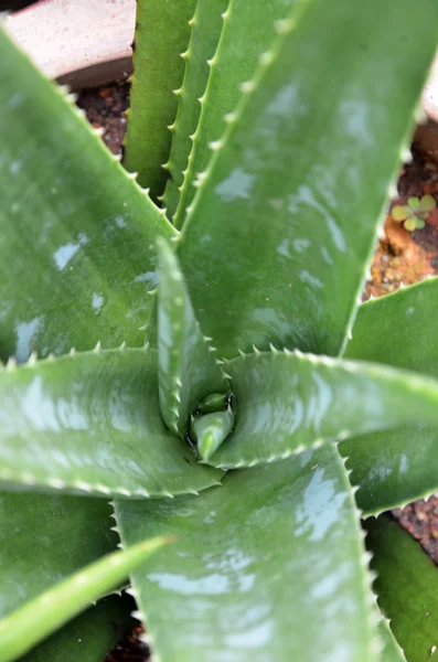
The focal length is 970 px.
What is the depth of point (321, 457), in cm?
36.2
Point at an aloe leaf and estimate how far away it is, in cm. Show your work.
Position in the image: (182, 350)
Edges: (162, 242), (184, 436)
Span in the image = sqrt((184 - 162)**2 + (436 - 242)**2) = 195 px
Physical span ~ 6.9 cm
Distance from the camera = focal length * physical span / span in the image = 970 * 6.9 / 195 = 34.3 cm
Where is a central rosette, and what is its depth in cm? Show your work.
Position in the image: (211, 424)
Edges: (200, 456), (222, 394)
Span in the image = sqrt((222 - 200)**2 + (456 - 394)**2) = 66 px
Physical span ~ 2.5 cm
Distance from the camera = focal length * physical span / span in the image = 970 * 2.5 / 66 = 36.7 cm
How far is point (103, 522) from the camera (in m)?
0.406
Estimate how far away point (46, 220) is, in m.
0.363
